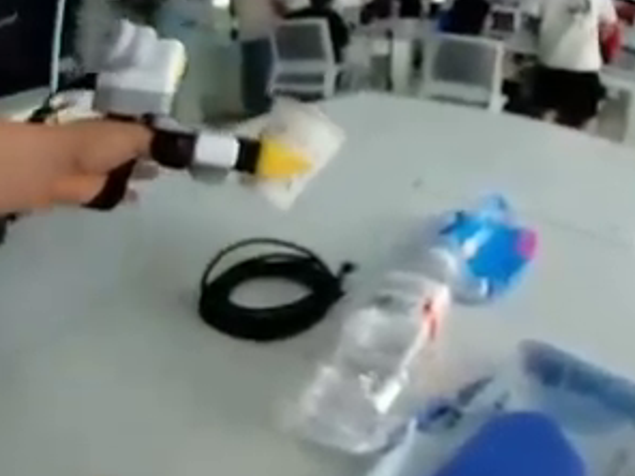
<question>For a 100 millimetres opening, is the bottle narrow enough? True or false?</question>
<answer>true</answer>
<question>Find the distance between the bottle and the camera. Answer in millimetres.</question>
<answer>247</answer>
